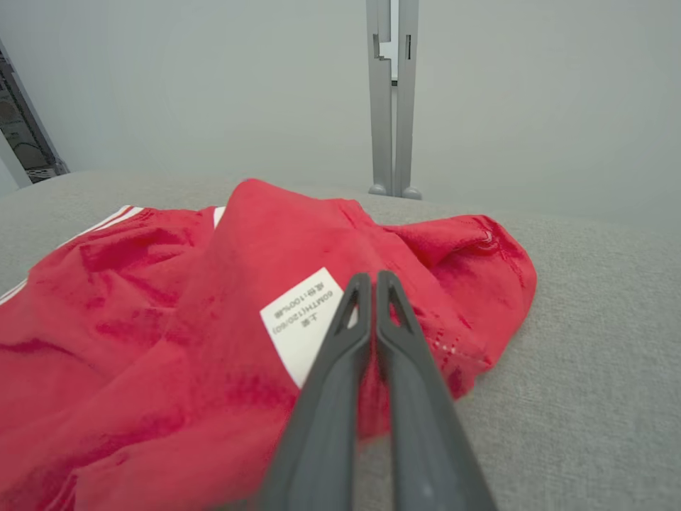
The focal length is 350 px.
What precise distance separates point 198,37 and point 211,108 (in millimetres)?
134

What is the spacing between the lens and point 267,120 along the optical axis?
2.412 ft

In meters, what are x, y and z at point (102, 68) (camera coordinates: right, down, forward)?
(-0.549, -0.432, 0.812)

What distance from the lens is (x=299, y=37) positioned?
615 mm

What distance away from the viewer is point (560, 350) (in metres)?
0.202

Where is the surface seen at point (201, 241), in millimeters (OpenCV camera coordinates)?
(-115, -12, 295)

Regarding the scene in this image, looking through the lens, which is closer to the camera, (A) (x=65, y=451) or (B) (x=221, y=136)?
(A) (x=65, y=451)

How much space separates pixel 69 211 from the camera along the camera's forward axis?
41.3 cm

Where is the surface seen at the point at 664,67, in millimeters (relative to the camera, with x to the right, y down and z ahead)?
(456, -265, 446)

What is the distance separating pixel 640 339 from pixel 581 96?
1.511 feet

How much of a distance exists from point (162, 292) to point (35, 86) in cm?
108.0

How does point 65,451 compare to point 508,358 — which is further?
point 508,358

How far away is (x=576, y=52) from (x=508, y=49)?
0.094m

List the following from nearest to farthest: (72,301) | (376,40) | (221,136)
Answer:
(72,301), (376,40), (221,136)

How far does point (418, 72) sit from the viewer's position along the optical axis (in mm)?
574

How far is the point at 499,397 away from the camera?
18.2 centimetres

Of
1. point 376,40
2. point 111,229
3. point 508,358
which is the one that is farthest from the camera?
point 376,40

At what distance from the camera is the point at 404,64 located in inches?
22.70

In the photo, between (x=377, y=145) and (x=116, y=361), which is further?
(x=377, y=145)

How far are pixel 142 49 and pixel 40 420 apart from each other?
821 millimetres

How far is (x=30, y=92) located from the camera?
0.946 m

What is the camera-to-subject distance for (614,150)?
20.75 inches

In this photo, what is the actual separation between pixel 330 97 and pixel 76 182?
43.4 centimetres
